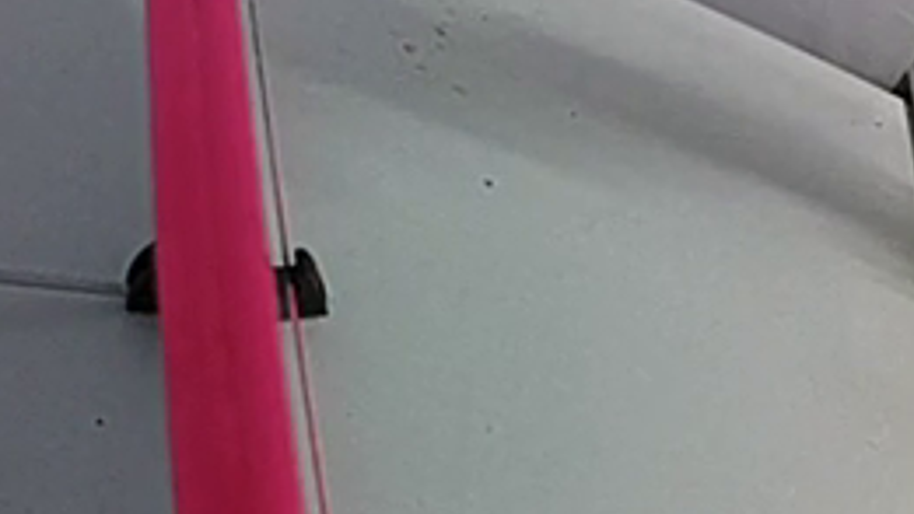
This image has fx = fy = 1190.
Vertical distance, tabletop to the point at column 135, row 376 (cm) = 0.0
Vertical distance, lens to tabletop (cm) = 34.4
